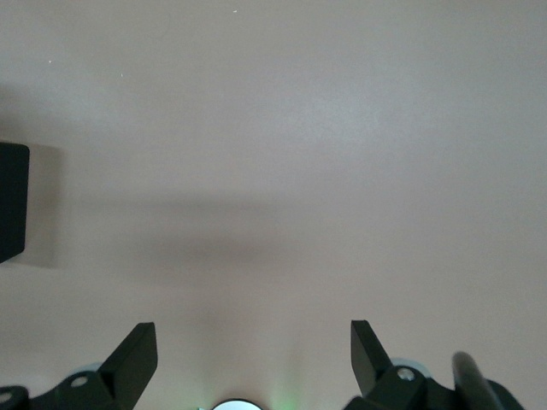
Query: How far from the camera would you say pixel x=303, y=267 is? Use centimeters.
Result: 67 centimeters.
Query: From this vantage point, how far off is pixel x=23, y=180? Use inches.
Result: 25 inches.
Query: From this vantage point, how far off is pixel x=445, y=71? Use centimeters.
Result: 60 centimeters.
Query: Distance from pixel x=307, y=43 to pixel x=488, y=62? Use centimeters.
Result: 33 centimeters.
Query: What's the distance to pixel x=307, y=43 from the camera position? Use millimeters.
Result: 606 millimeters.
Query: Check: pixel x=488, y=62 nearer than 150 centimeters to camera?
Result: Yep.
